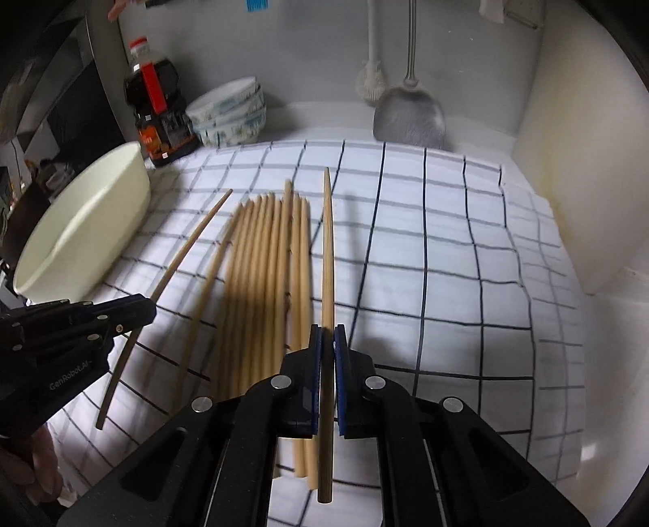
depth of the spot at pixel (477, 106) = 0.264 m.
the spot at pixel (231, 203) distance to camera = 0.253 m.
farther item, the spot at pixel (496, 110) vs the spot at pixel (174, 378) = The spot at pixel (496, 110).
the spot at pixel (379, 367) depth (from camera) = 0.149 m.
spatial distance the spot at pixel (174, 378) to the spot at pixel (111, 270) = 0.179 m.
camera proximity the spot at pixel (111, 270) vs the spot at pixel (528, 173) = The spot at pixel (111, 270).
